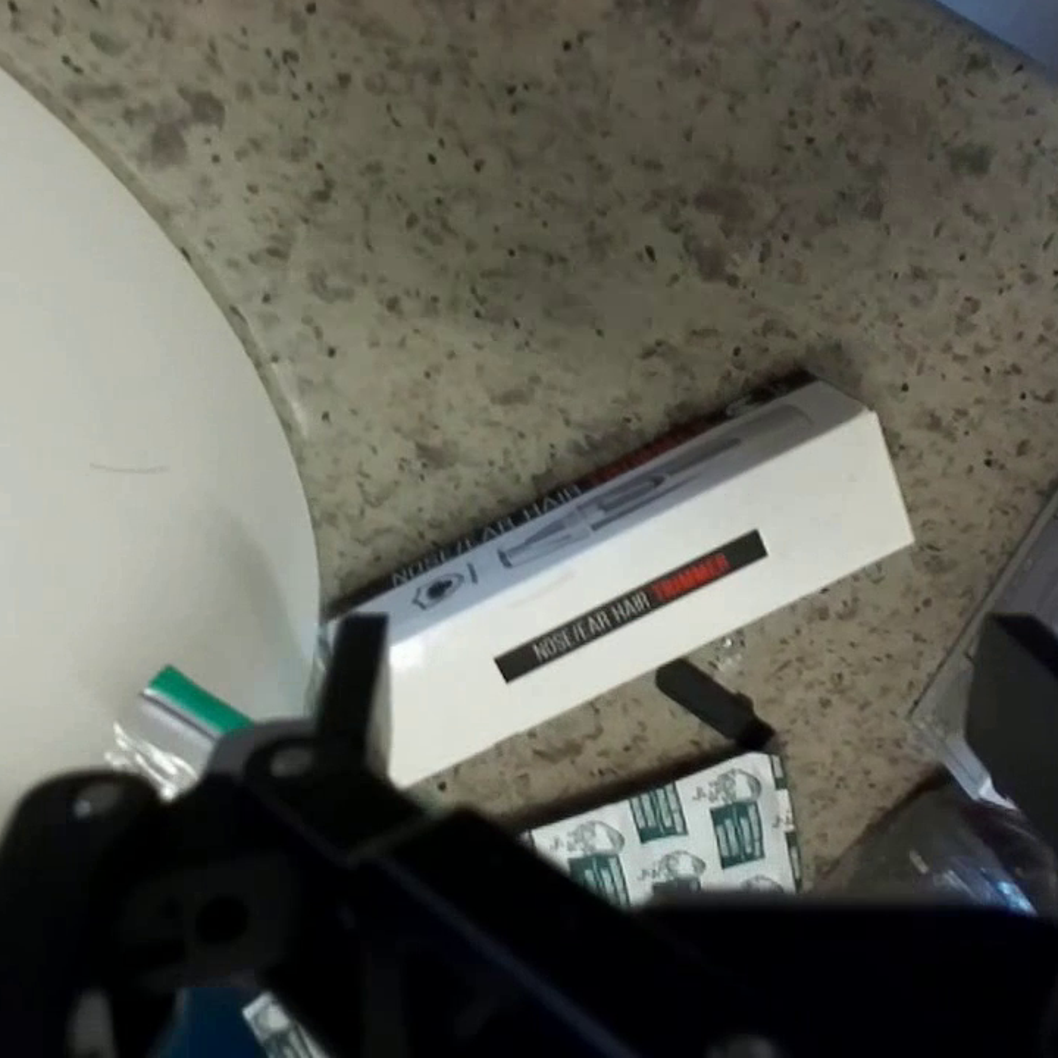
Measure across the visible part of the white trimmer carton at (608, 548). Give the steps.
Physical size ≈ 5.3 cm
Edge pixels: (578, 486), (665, 662)
Size in pixels = √((665 − 578)² + (662 − 486)²) = 196 px
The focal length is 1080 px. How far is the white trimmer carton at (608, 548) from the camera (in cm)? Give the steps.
Depth = focal length × physical size ÷ size in pixels = 1080 × 5.3 ÷ 196 = 29.2 cm
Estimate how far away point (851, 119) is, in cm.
28.6
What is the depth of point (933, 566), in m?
0.344
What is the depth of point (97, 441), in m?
0.287
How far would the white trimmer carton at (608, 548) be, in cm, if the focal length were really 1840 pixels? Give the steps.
Depth = focal length × physical size ÷ size in pixels = 1840 × 5.3 ÷ 196 = 49.8 cm
